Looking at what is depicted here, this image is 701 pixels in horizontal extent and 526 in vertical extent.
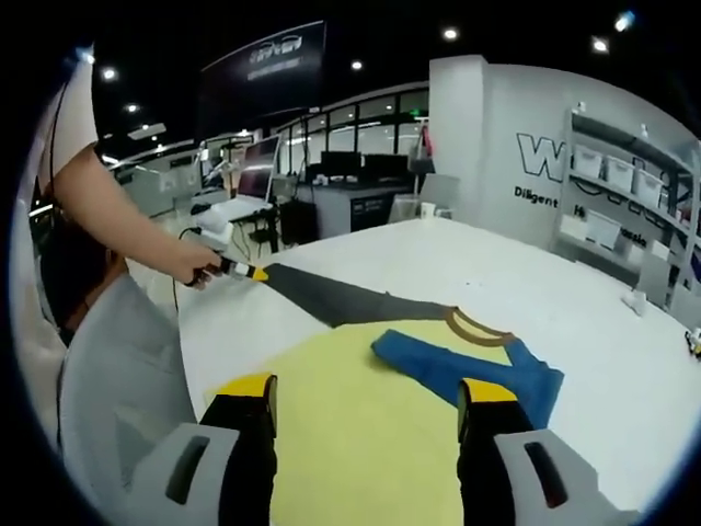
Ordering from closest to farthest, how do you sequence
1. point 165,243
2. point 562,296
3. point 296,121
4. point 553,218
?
point 165,243 → point 562,296 → point 553,218 → point 296,121

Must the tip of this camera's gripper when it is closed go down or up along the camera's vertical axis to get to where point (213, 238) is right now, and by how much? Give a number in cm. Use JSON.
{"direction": "up", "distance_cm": 12.5}

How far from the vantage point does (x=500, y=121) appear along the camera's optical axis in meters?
1.85

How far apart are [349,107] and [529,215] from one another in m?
4.04

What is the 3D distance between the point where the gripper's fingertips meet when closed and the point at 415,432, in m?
0.16

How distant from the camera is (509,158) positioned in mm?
1967

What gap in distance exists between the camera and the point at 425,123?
2.29 meters

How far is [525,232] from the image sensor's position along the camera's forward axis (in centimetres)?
211.7

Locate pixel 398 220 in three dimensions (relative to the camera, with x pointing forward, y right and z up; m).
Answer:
(2.553, 0.385, 0.607)

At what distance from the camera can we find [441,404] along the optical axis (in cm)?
24.7

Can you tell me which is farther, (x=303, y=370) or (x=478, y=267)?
(x=478, y=267)

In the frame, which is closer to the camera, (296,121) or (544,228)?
(544,228)

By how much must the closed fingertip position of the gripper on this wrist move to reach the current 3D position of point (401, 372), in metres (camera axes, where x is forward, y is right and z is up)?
(0.172, 0.041, -0.079)

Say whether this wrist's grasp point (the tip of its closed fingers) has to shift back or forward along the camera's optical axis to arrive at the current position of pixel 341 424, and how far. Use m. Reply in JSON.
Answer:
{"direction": "forward", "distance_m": 0.099}

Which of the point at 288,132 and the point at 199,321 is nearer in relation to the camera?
the point at 199,321

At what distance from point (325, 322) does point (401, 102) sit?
4.16m

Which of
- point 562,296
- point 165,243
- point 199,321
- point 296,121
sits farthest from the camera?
point 296,121

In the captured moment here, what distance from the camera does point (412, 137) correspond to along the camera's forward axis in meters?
3.30

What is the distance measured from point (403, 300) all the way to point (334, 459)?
0.33 m

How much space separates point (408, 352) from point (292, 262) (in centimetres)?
42.2

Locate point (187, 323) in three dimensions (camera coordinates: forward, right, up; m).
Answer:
(0.358, -0.352, -0.098)

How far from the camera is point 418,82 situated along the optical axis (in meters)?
2.58

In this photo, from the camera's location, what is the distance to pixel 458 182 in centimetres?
210.1

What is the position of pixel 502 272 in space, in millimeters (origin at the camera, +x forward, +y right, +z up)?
(589, 400, 7)

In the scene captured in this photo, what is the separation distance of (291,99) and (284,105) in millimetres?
32

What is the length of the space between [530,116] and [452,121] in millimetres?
943

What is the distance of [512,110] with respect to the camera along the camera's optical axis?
1.69m
